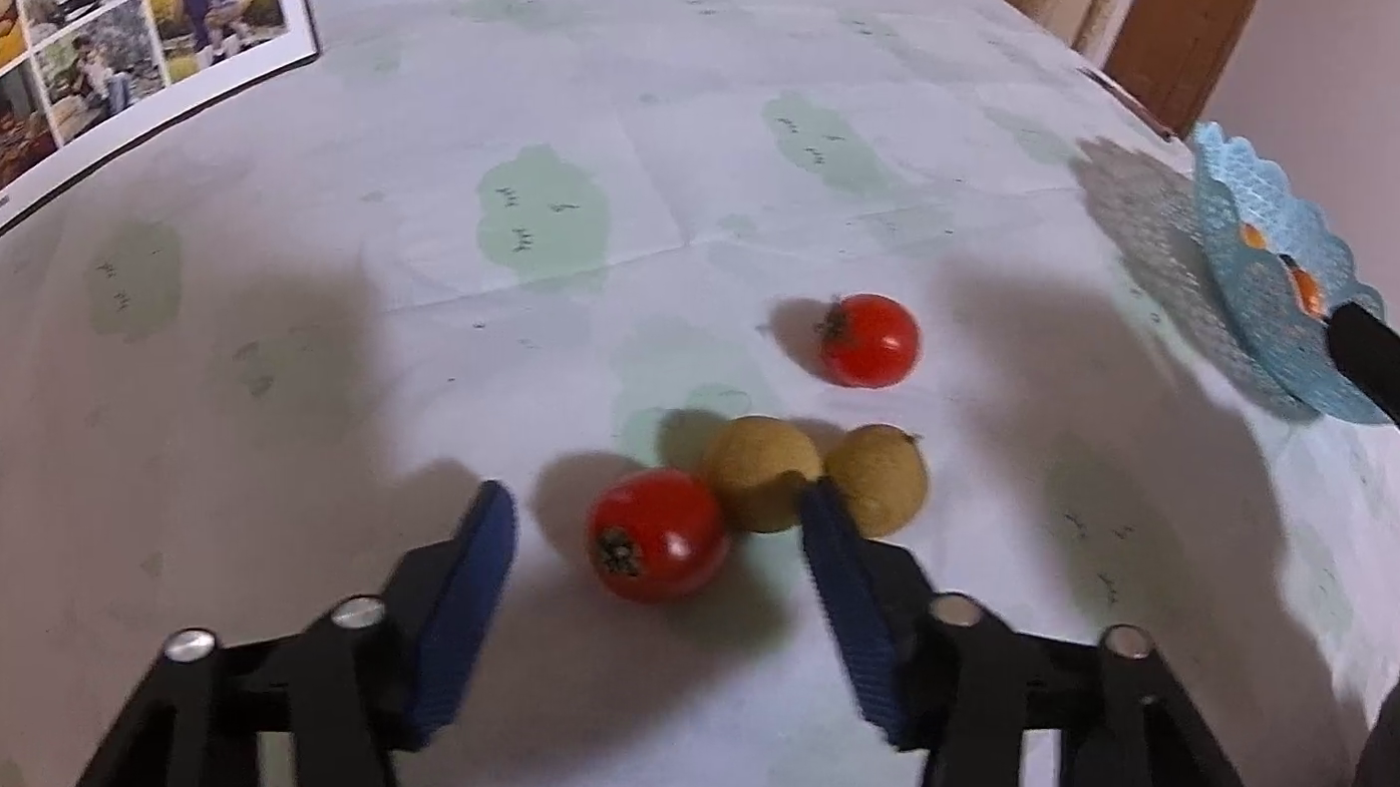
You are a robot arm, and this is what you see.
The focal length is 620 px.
The red tomato at (658, 534): how wide (cm)?
around 2.9 centimetres

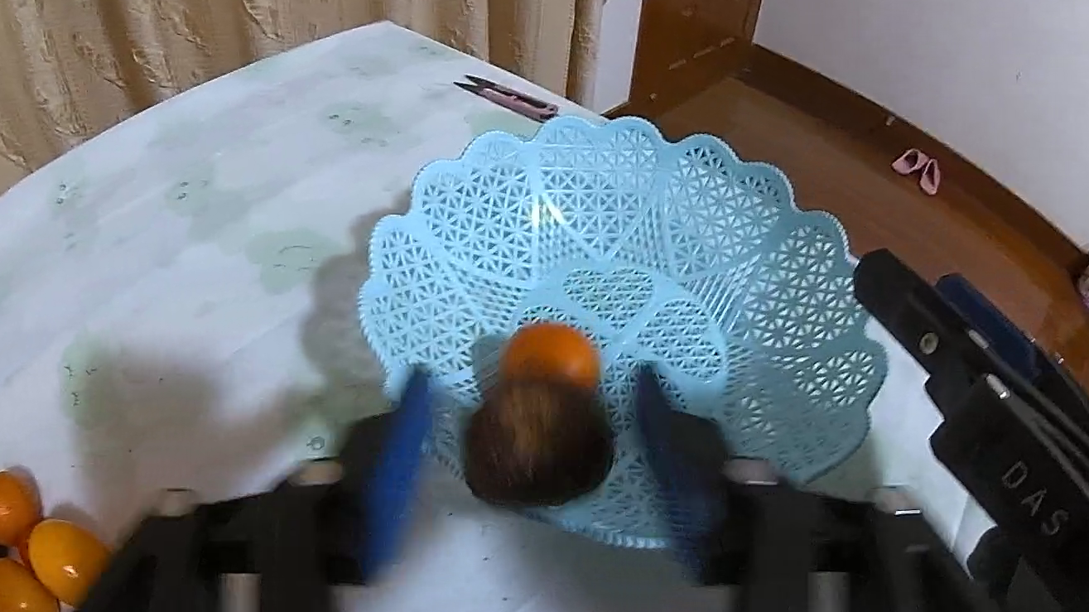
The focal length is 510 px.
The dark brown round fruit at (539, 456): how wide (cm)?
around 4.8 centimetres

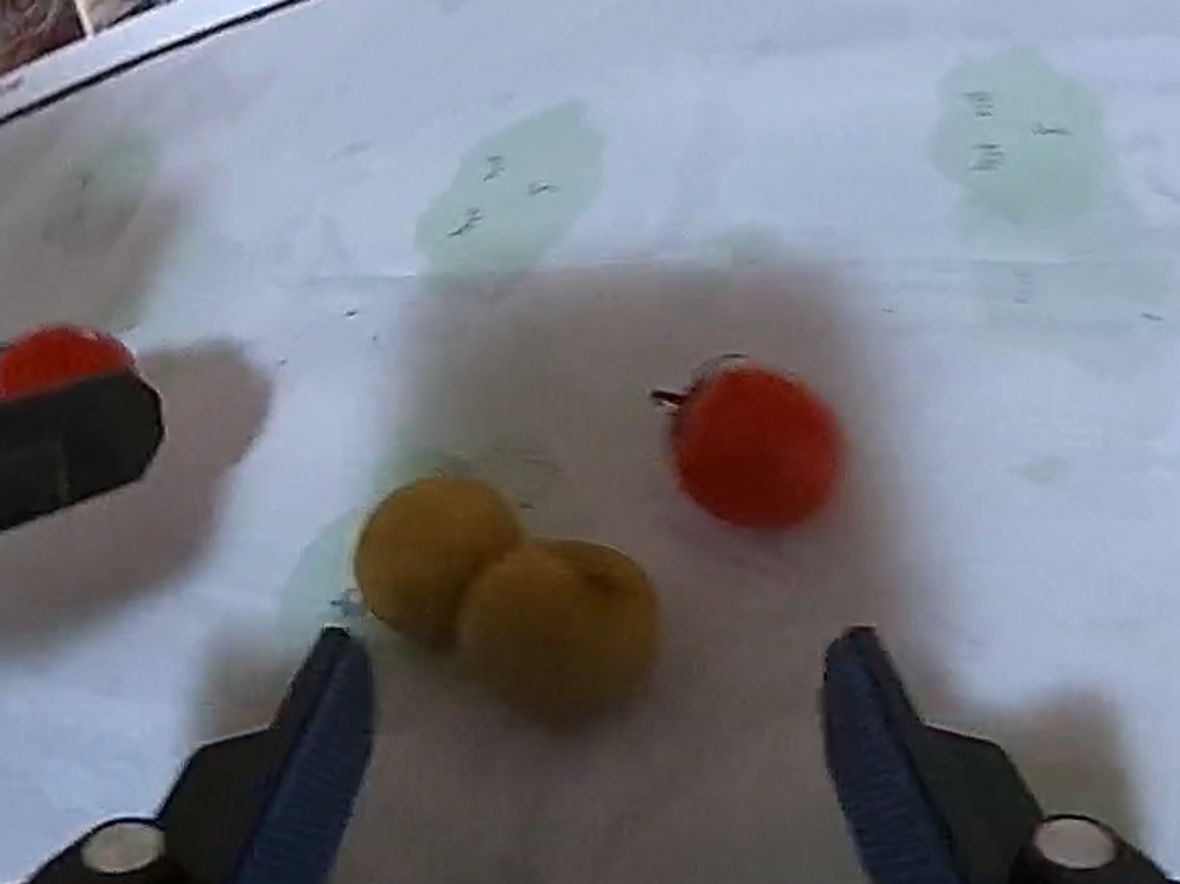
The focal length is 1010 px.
The smaller red fruit at (753, 449): how wide (cm)?
around 2.7 centimetres

